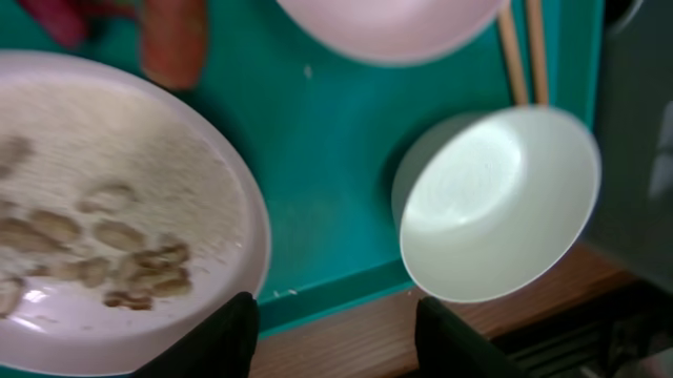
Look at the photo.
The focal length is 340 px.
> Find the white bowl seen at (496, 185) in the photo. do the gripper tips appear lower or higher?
Lower
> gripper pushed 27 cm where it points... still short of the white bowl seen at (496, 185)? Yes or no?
No
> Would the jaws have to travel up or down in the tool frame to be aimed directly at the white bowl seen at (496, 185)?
Down
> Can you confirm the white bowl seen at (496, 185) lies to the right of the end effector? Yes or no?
Yes
